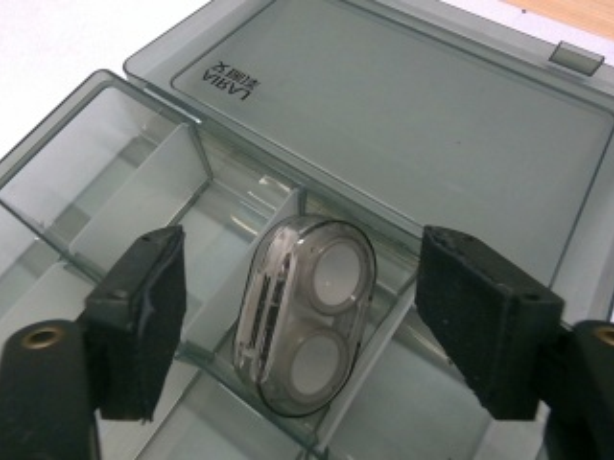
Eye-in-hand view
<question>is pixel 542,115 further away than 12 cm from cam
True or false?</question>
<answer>true</answer>
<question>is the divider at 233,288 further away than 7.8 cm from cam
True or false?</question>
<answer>true</answer>
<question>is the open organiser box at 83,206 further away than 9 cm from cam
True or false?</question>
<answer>true</answer>
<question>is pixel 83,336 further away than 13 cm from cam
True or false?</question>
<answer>false</answer>
